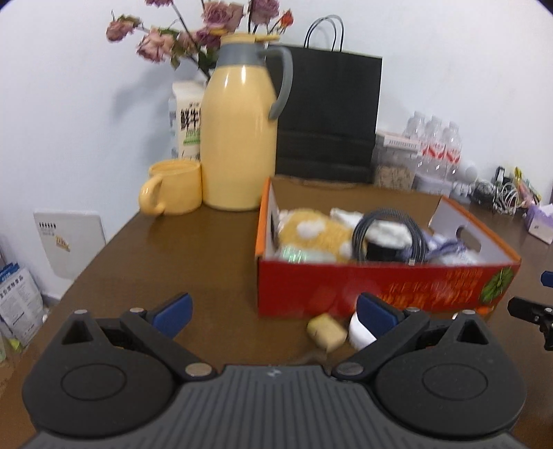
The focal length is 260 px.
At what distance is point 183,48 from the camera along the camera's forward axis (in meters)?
0.407

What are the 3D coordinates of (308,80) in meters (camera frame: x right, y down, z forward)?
(0.072, -0.320, 0.483)

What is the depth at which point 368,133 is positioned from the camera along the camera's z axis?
51.6 cm

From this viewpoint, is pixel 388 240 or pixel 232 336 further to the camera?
pixel 388 240

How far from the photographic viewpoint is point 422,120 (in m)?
0.570

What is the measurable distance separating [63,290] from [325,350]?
4.350ft

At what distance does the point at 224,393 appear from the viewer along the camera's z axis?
5.0 centimetres

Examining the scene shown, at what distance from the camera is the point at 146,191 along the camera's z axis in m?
0.360

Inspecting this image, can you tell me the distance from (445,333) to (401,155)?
54.3 cm

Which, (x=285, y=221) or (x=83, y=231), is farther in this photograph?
(x=83, y=231)

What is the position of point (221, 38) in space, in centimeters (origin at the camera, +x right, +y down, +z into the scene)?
(-9.4, -33.1, 34.8)

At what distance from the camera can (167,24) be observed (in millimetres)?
479

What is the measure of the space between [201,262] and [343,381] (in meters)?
0.277

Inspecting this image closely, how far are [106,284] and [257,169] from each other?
0.293 metres

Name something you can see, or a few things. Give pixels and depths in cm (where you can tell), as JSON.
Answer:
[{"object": "yellow plush toy", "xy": [315, 231], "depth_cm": 26.5}, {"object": "yellow thermos", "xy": [240, 135], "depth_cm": 39.2}, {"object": "tan block", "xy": [327, 332], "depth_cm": 21.0}, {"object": "coiled grey cable", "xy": [387, 238]}, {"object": "red cardboard box", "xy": [387, 288], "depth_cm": 21.5}, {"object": "yellow mug", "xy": [173, 188], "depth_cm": 40.3}]

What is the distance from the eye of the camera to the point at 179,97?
1.405 ft

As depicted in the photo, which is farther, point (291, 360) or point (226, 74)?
point (226, 74)

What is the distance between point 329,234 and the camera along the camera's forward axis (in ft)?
0.864
